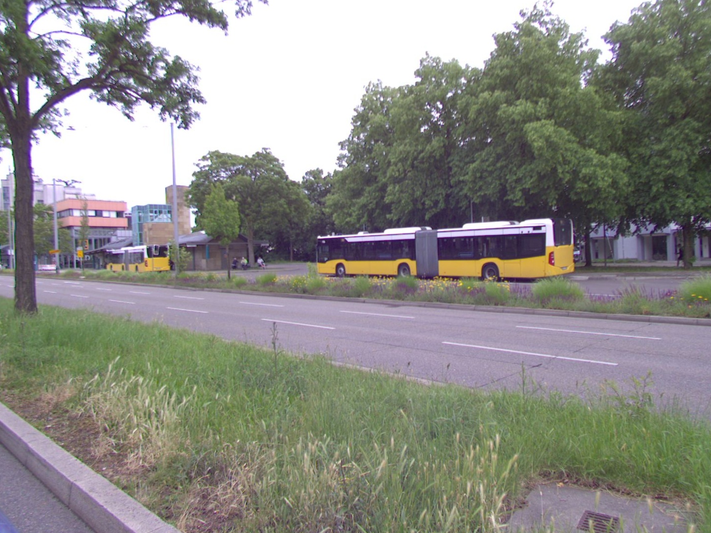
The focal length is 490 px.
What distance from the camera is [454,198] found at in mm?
33963

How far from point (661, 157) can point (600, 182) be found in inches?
198

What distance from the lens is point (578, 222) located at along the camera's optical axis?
95.1 ft

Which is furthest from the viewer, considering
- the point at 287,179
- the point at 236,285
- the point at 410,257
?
the point at 287,179

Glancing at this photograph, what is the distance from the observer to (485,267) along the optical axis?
25855mm

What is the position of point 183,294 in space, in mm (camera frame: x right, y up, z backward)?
(-9181, -1468, -26691)

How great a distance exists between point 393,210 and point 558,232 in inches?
464

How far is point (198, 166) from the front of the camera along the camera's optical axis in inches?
2031

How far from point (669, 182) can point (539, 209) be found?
6.65 m

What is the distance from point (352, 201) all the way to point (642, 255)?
1345 inches

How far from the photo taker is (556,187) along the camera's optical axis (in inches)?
1066

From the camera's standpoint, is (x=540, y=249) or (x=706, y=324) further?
(x=540, y=249)

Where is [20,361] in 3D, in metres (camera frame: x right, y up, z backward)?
(-4.40, -1.22, -6.66)

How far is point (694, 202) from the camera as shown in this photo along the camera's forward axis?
81.0 ft

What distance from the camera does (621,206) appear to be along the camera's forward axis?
25.8m

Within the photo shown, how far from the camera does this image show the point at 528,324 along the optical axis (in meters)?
11.9

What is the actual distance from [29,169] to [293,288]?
41.8 feet

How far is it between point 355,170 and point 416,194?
26.8 feet

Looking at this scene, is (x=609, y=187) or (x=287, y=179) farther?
(x=287, y=179)

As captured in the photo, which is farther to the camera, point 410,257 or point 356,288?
point 410,257

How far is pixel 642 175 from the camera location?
25934 millimetres

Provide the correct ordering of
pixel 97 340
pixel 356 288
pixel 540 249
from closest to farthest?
pixel 97 340, pixel 356 288, pixel 540 249

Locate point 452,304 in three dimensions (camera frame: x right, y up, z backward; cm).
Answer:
(326, -123, -1639)
